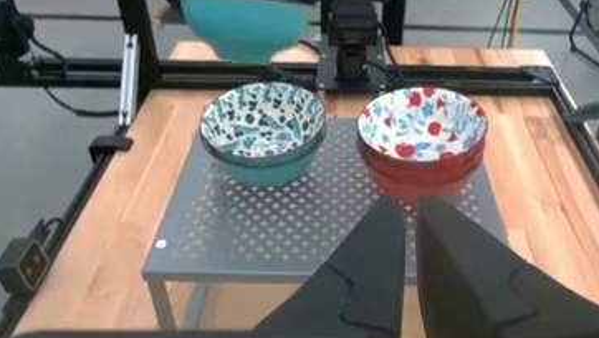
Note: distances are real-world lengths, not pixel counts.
the point at (462,37) to the point at (497,335) dist: 2984 mm.
the point at (235,158) to the point at (131,317) dist: 257 mm.
the point at (479,15) to the point at (563,146) dist: 2439 mm.
farther from lens, the point at (235,158) or the point at (563,146): The point at (563,146).
nearer item, the point at (497,335) vs the point at (462,37): The point at (497,335).
